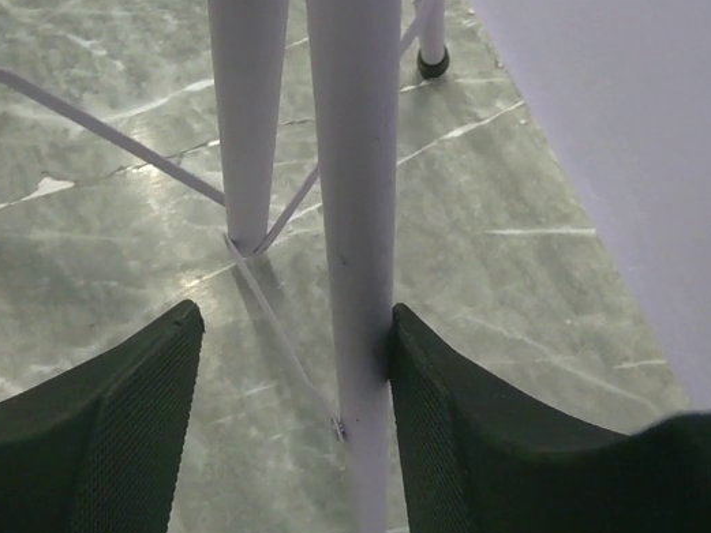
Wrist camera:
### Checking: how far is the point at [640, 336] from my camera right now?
It's roughly 34.5 cm from the lens.

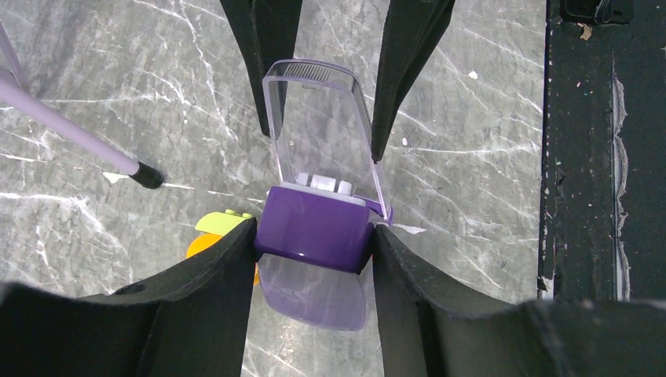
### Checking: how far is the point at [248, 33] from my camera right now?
It's roughly 13.5 cm from the lens.

